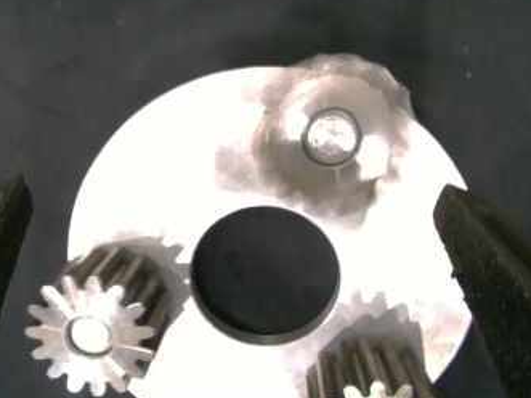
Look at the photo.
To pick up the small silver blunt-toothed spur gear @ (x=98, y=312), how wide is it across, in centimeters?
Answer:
I'd estimate 3.8 centimeters.
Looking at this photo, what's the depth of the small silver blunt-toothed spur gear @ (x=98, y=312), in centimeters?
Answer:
Roughly 15.4 centimeters from the viewpoint.
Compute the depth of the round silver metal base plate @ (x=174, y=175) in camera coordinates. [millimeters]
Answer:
It's about 170 millimeters away.
